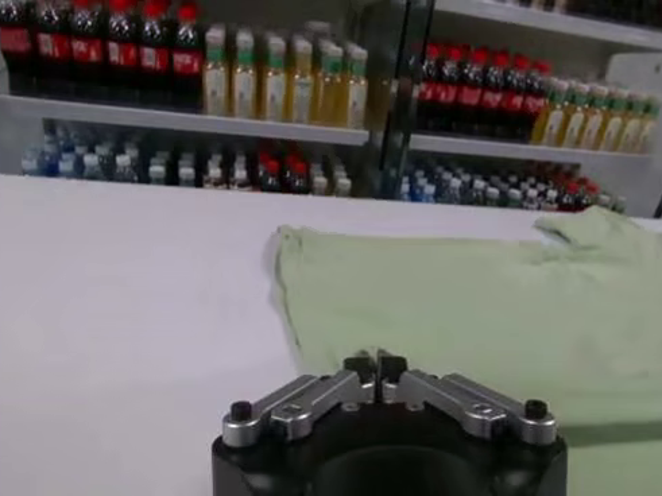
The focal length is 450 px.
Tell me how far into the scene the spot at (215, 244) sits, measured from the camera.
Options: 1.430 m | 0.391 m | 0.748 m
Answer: 0.391 m
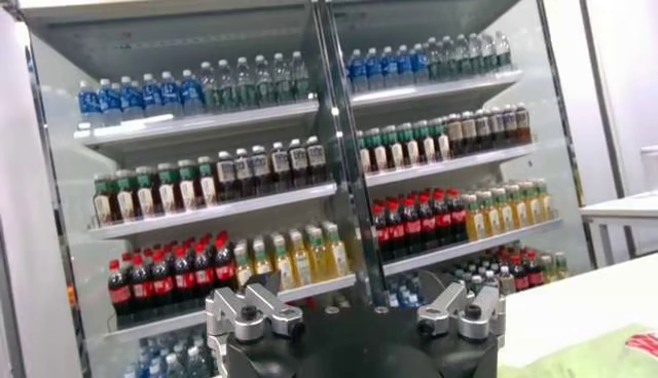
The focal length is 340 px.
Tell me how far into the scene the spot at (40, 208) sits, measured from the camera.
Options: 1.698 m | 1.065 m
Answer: 1.698 m
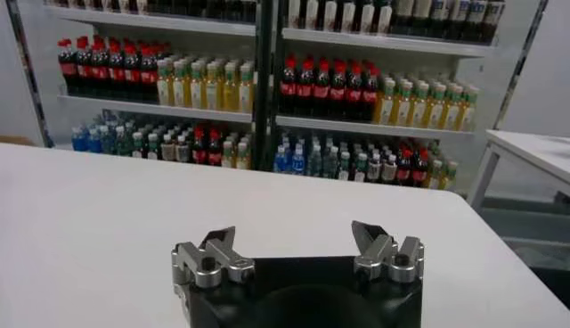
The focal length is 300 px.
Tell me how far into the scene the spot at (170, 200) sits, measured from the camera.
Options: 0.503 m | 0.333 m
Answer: 0.503 m
